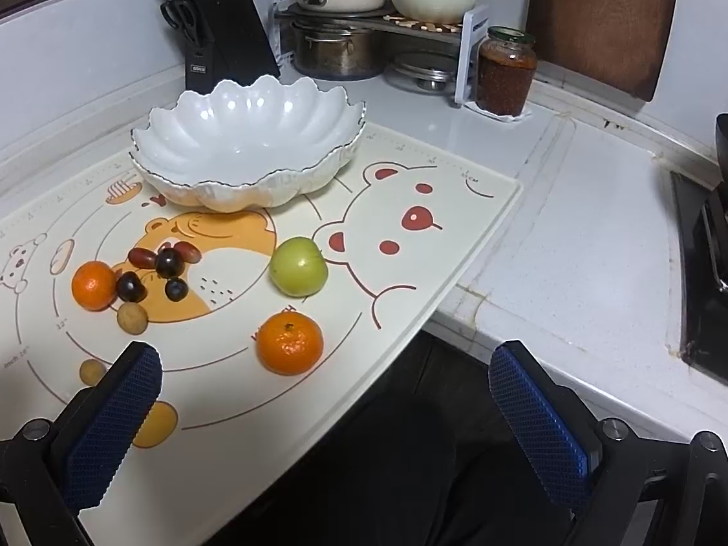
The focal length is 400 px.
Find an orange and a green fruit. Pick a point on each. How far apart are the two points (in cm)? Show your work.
Orange: at (288, 338), depth ~ 26.3 cm
Green fruit: at (299, 271), depth ~ 31.0 cm
Offset in the image plane ~ 4.1 cm
Depth offset = 31.0 - 26.3 = 4.7 cm
Distance = sqrt(offset in the image plane**2 + depth offset**2) = sqrt(4.1**2 + 4.7**2) = 6.2 cm
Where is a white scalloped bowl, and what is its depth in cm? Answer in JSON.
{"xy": [266, 143], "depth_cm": 53.2}
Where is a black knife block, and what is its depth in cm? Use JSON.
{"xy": [234, 52], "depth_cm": 61.7}
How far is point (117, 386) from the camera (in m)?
0.081
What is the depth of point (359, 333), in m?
0.307
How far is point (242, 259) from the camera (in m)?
0.371
